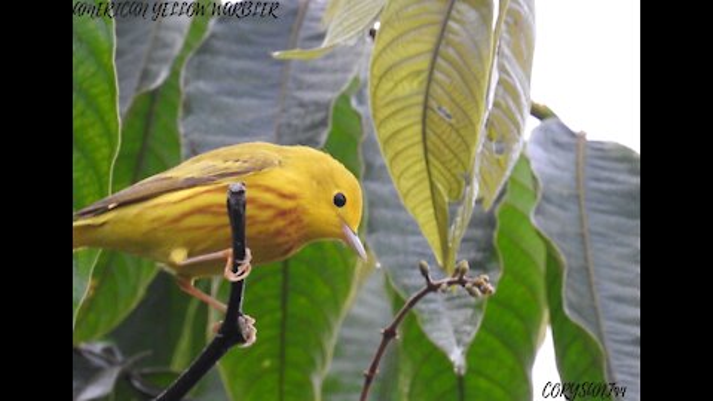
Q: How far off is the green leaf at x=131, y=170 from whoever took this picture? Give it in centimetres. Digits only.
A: 83.0
